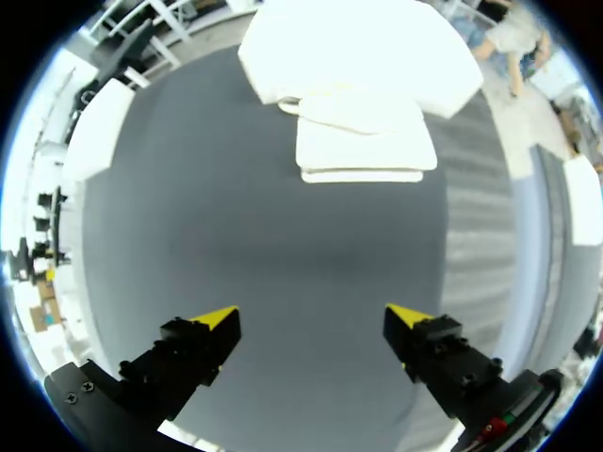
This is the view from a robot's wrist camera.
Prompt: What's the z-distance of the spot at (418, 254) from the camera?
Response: ~28.7 centimetres

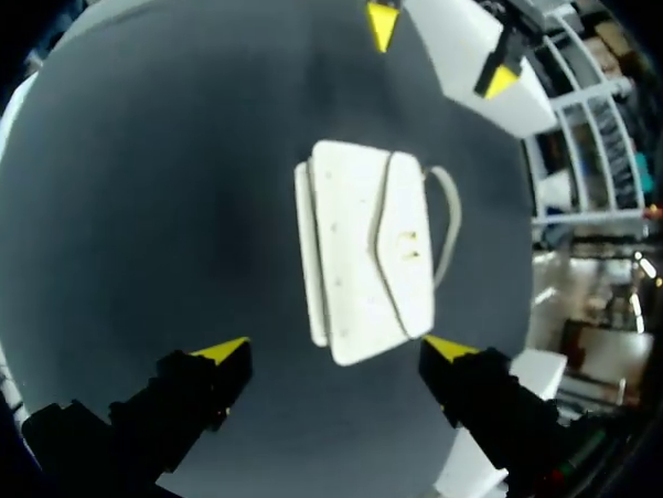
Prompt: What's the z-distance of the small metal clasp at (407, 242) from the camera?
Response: ~22.1 centimetres

